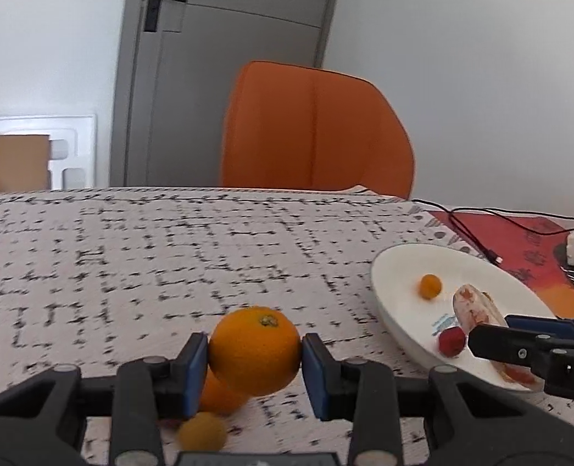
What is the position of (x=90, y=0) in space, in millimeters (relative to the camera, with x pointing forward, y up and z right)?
(1238, 896, -724)

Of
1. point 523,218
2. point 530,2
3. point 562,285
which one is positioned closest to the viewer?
point 562,285

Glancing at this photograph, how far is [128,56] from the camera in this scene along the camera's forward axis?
140.3 centimetres

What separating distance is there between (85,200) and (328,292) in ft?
0.94

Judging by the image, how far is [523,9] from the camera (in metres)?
0.85

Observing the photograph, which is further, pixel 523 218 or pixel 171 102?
pixel 171 102

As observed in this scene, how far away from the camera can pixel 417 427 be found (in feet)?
0.80

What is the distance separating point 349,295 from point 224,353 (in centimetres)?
24.8

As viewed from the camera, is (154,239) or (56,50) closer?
(154,239)

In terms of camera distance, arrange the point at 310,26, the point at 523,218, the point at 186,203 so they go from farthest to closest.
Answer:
1. the point at 310,26
2. the point at 523,218
3. the point at 186,203

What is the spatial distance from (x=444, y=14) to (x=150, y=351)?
1302 millimetres

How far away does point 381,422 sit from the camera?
0.238ft

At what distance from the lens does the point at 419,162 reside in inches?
50.90

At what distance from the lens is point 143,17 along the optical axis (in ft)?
4.44

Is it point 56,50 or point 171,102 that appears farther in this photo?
point 171,102

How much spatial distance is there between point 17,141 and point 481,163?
1.63m

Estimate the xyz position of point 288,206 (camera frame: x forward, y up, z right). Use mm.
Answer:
(519, 33, 1)

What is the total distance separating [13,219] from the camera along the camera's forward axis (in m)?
0.36

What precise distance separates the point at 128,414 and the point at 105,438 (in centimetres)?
16.0

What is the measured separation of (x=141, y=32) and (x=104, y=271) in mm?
1400

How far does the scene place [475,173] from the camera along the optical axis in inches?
42.77

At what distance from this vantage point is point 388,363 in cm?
29.8

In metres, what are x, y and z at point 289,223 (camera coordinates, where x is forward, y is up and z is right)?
(0.467, 0.011, 0.003)
